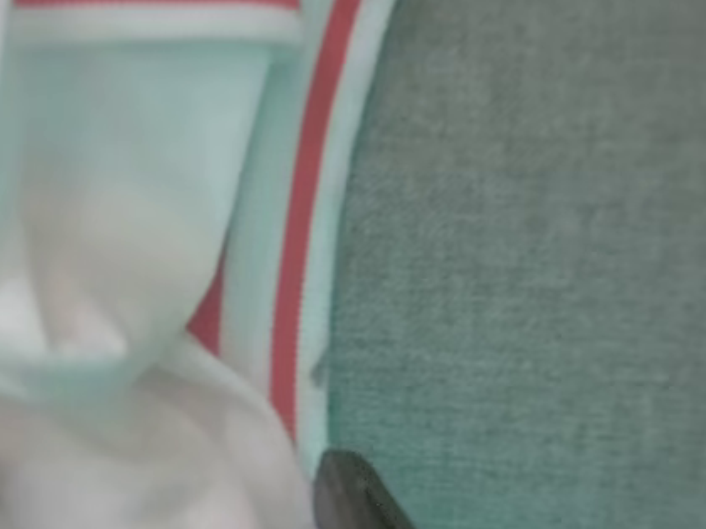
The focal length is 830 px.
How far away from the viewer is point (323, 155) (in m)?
0.121

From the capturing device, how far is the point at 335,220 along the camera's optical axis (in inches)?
4.80

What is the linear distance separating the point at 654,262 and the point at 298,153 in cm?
5.4

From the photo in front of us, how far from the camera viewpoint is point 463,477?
0.413ft

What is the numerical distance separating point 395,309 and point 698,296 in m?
0.043

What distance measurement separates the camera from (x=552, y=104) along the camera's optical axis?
5.25 inches

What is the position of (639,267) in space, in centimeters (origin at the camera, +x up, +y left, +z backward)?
(-0.1, -4.0, -13.4)

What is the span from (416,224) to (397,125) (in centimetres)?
1.4

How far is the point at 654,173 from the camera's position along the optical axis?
5.34 inches

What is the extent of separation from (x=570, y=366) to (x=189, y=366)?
5.6cm

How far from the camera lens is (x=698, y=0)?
140 millimetres

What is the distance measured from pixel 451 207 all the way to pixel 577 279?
0.068 feet

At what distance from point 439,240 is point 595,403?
3.3 cm

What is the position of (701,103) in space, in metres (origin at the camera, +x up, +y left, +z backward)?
(0.022, -0.048, -0.138)

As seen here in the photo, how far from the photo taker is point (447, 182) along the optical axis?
129mm

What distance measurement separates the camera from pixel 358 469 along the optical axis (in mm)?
101

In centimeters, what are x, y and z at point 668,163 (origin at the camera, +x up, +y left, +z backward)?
(1.3, -4.3, -13.6)

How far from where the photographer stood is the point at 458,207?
129mm
